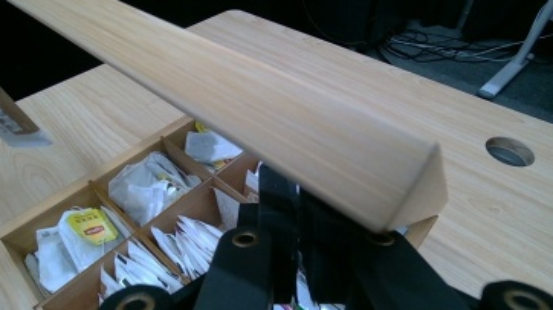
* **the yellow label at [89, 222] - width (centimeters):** 2.3
